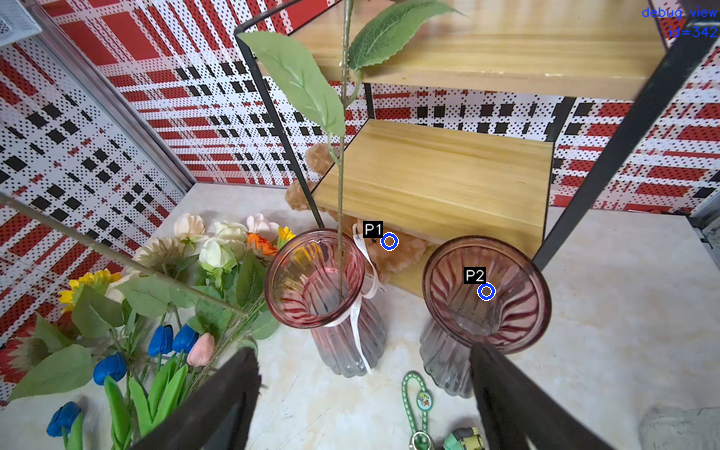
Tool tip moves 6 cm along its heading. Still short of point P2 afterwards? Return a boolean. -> True
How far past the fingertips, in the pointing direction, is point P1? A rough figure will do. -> Projected onto the approach axis, the distance from the fingertips to point P1 comes to 27 cm.
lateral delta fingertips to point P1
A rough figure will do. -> The lateral move that lines the hand up with point P1 is 4 cm to the right.
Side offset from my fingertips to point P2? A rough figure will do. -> To line the gripper up with point P2, it needs to move 12 cm to the right.
